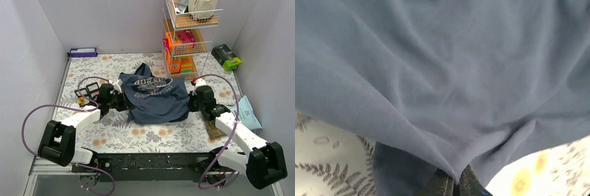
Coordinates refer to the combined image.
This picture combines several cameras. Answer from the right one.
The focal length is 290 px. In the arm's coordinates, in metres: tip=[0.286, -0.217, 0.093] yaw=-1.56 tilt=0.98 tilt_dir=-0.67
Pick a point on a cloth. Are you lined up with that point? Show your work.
Cloth: at (472, 76)
Where the gripper would land, going straight down: (414, 153)
Gap right in the image ≈ 0.070 m
Gap up in the image ≈ 0.046 m
Image right, in the arm's axes = (cos(yaw), sin(yaw)) = (cos(-1.56), sin(-1.56)) = (0.011, -1.000)
Image up, in the arm's axes = (-sin(yaw), cos(yaw)) = (1.000, 0.011)
Move = gap right × image right + gap up × image up = 0.070 × (0.011, -1.000) + 0.046 × (1.000, 0.011) = (0.047, -0.069) m
Target = tip + move = (0.286, -0.217) + (0.047, -0.069) = (0.333, -0.286) m
Distance to move = √(0.047² + (-0.069)²) = 0.083 m
Lined up (within 0.02 m)? 0.083 ≥ 0.02, so no
